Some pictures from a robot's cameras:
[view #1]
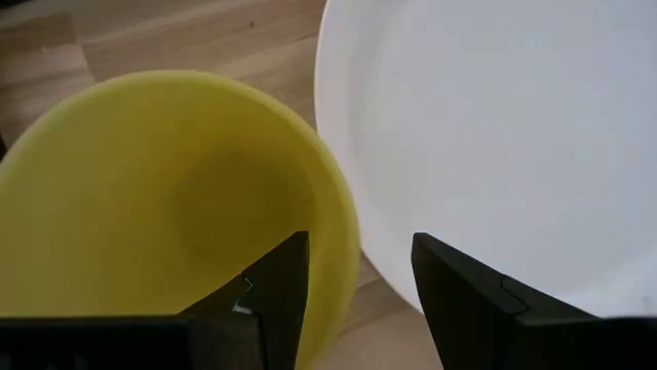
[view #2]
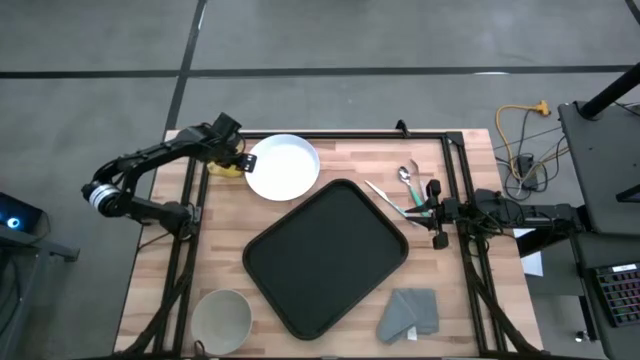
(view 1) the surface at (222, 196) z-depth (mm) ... 149
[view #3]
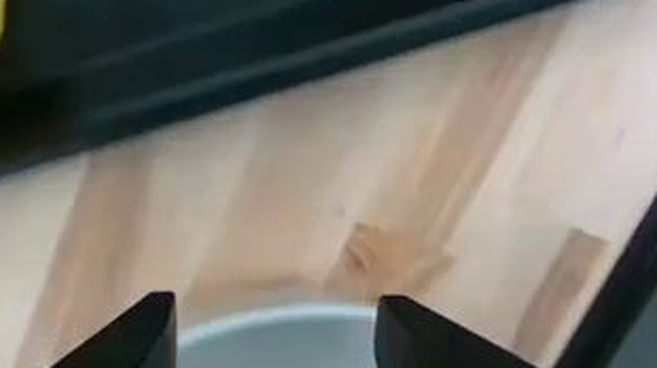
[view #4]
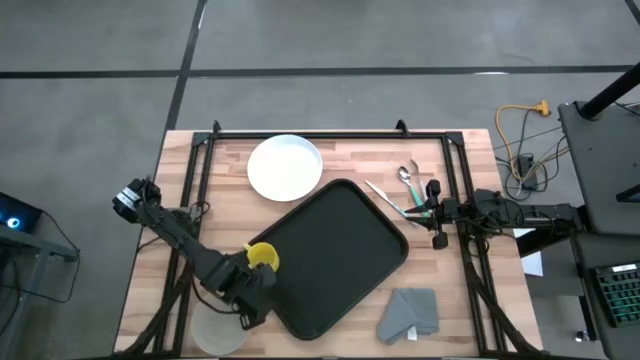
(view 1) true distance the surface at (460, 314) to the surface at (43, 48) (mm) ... 213
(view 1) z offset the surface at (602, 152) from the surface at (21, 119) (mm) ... 42
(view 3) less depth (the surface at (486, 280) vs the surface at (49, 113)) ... surface at (49, 113)
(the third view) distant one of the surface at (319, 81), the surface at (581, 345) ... surface at (581, 345)
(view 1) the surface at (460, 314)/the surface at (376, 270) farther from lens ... surface at (376, 270)
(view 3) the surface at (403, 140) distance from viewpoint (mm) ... 243
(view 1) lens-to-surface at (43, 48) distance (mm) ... 161
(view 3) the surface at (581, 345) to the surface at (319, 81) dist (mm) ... 151
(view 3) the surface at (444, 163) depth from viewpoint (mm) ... 249
